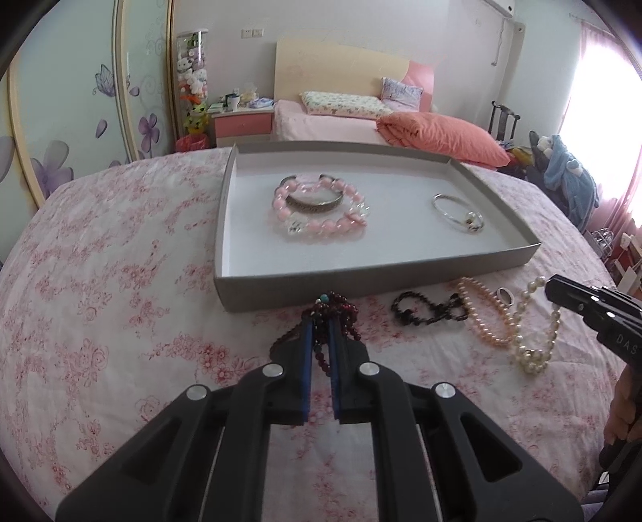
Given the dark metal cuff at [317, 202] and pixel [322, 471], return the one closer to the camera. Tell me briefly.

Pixel [322, 471], I think.

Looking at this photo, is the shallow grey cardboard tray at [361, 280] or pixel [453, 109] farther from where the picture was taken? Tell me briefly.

That's pixel [453, 109].

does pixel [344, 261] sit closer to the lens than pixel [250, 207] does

yes

